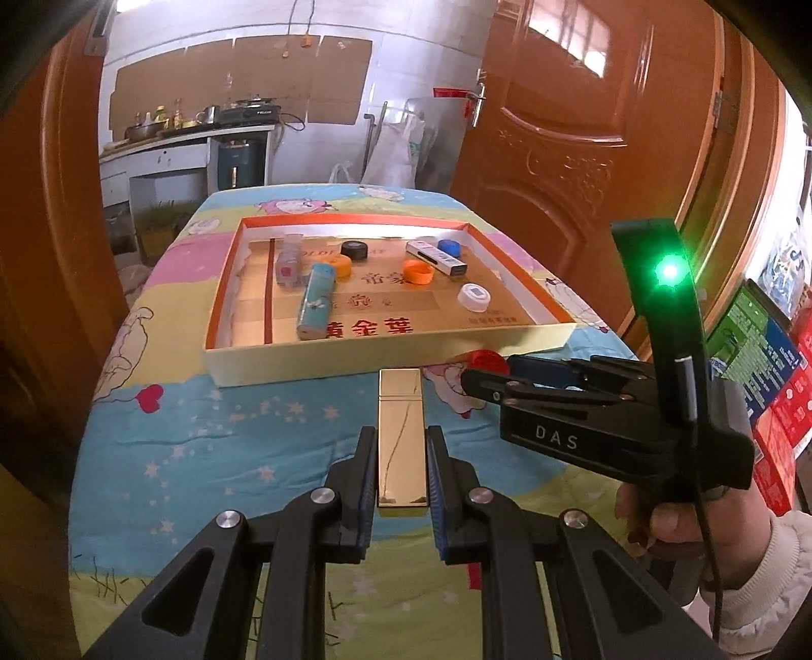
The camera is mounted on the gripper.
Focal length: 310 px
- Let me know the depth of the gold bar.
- Around 11.3cm
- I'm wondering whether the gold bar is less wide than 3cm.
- Yep
